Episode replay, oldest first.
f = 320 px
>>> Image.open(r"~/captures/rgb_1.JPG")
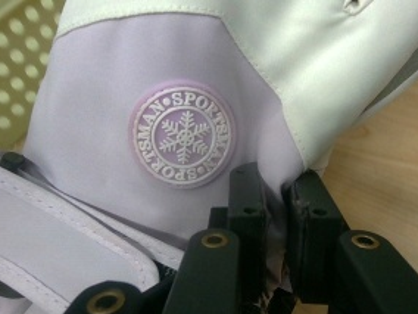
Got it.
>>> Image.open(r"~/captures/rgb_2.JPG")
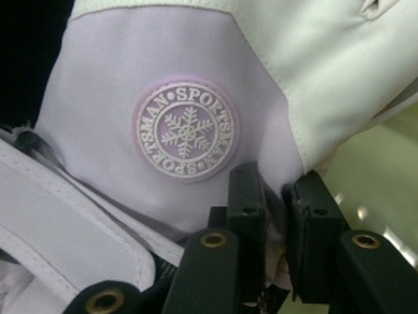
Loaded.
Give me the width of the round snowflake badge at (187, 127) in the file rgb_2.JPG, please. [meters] approx. 0.028 meters
